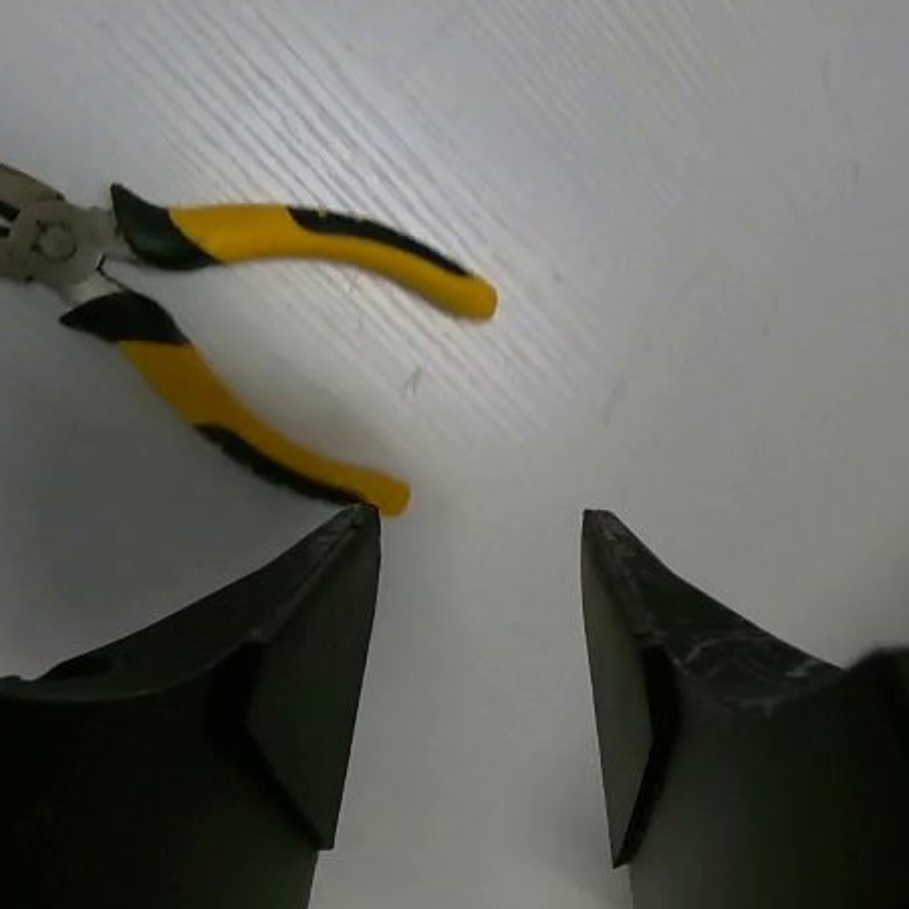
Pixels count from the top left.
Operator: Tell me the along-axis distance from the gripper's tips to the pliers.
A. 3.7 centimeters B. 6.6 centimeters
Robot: B. 6.6 centimeters
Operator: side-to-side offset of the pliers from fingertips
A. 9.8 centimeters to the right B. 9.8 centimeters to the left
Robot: B. 9.8 centimeters to the left
